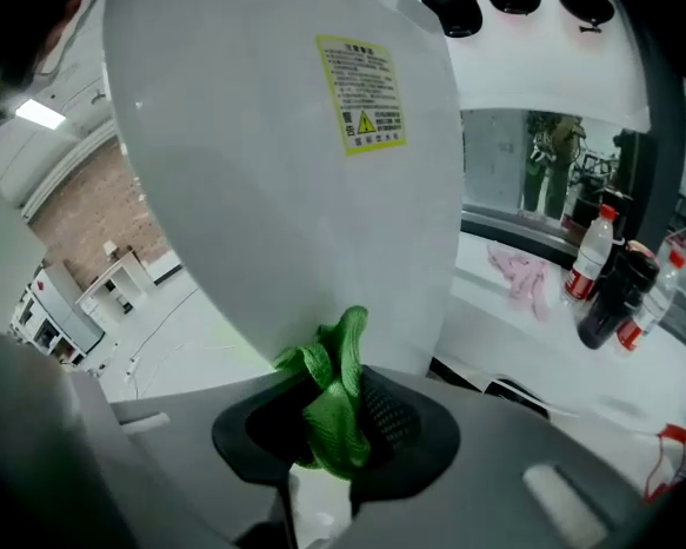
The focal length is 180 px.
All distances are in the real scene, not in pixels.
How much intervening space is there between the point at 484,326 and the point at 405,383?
314 millimetres

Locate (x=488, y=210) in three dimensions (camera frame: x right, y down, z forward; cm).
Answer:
(52.5, -23.3, 51.9)

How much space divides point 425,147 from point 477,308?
12.72 inches

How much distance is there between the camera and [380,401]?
0.073 metres

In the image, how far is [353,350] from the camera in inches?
3.72

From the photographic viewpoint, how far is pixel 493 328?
0.268 m

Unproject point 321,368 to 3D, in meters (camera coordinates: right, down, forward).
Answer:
(-0.011, 0.052, 0.090)

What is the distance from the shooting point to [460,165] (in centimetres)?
15.7

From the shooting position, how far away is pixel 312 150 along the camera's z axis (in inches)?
2.72

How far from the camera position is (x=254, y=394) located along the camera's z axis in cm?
6.3

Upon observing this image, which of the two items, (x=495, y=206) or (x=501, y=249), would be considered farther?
(x=495, y=206)

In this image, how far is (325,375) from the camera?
3.51 inches

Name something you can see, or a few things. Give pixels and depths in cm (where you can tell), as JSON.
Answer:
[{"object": "yellow warning label", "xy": [361, 92]}, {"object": "green cloth", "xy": [335, 389], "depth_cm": 8.4}]

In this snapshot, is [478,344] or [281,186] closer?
[281,186]

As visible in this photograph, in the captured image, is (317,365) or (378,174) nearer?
(317,365)

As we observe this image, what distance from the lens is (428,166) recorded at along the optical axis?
128 mm

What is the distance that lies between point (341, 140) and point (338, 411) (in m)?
0.137

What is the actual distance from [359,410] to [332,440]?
22mm
